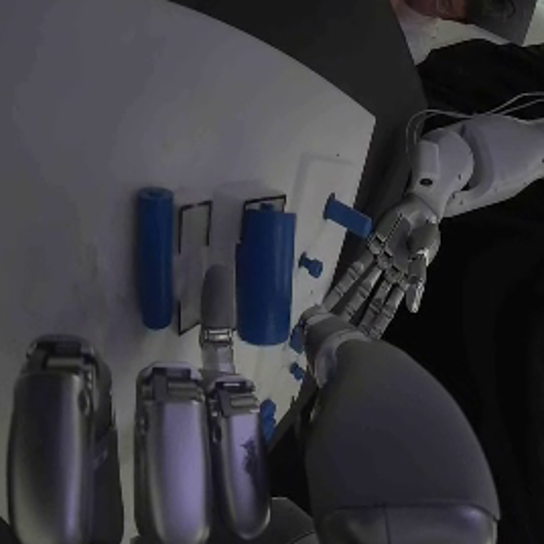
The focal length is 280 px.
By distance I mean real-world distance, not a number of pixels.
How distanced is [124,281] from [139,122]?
0.055 metres

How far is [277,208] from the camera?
16.2 centimetres

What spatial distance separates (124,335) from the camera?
0.121m

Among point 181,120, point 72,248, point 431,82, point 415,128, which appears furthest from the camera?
point 431,82

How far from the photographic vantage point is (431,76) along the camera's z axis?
1.046 meters

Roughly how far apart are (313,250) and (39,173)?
23.0 centimetres

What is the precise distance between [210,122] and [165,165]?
0.093 ft

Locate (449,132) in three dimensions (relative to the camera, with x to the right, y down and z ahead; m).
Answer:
(0.284, -0.194, 0.382)

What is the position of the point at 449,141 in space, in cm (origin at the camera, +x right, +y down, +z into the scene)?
(27.9, -18.0, 37.7)

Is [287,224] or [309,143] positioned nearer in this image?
[287,224]

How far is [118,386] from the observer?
124 mm

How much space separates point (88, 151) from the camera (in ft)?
0.275

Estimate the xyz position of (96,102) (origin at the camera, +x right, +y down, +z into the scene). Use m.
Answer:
(-0.060, -0.051, 0.080)

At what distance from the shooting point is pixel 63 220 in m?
0.083

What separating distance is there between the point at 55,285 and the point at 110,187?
0.037 meters

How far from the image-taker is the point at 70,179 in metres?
0.081

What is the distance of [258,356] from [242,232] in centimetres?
13.8

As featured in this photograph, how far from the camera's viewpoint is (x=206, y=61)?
112 millimetres

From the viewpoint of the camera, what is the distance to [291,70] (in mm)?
159

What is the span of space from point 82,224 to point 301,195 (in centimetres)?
15.9

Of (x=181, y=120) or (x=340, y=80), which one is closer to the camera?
(x=181, y=120)

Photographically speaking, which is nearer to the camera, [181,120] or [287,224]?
[181,120]

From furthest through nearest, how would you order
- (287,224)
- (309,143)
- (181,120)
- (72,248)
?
(309,143) > (287,224) > (181,120) > (72,248)
